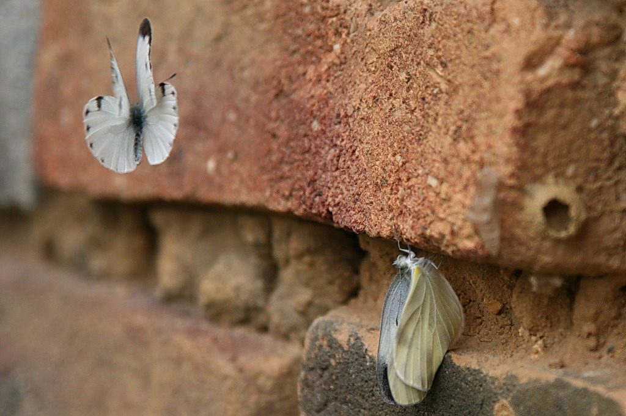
**Question:** What's the depth of the white butterfly at pixel (135,119) in this frame?
**Answer:** 20.5 cm

